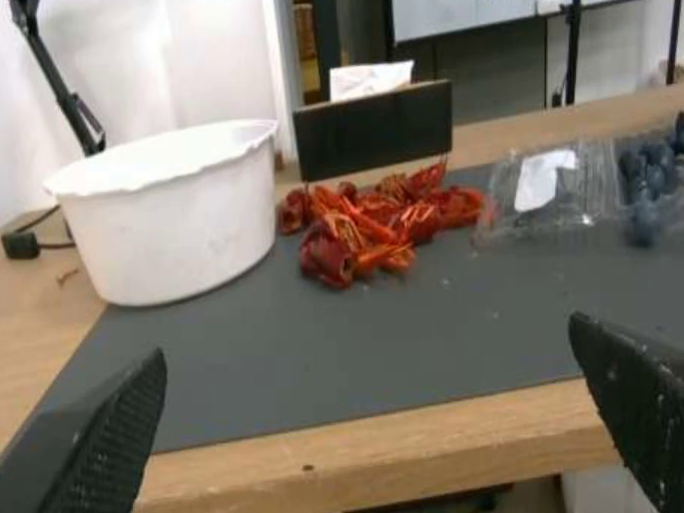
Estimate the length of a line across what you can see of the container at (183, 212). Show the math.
Real size ≈ 17.8 cm
Edges: (76, 242), (272, 188)
Size in pixels = sqrt((272 - 76)^2 + (242 - 188)^2) = 203 px
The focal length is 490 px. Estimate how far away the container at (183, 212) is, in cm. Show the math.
Depth = focal length * real size / size in pixels = 490 * 17.8 / 203 = 43.0 cm
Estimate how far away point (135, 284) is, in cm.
42.1
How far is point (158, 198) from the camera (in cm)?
38.4
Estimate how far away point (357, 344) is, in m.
0.336
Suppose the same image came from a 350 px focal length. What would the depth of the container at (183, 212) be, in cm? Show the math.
Depth = focal length * real size / size in pixels = 350 * 17.8 / 203 = 30.7 cm
